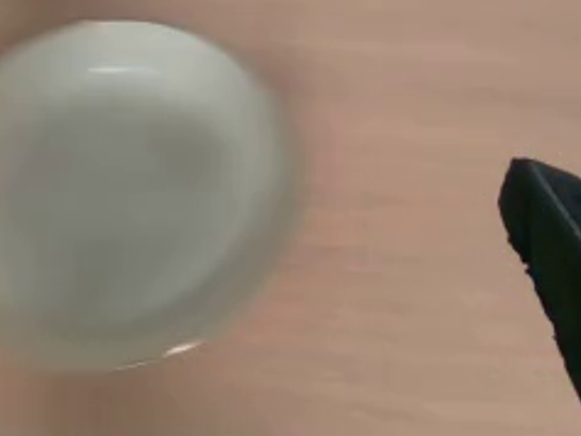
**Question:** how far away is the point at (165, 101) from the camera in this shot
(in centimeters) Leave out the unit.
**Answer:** 35.0

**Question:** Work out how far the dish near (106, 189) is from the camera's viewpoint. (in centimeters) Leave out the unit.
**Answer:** 34.1

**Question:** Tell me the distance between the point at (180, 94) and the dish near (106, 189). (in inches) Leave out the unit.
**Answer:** 2.1

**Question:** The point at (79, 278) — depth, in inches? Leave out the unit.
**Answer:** 12.7

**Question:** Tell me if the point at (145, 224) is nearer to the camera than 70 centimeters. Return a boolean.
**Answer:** True

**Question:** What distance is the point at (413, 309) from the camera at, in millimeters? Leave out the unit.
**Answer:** 327

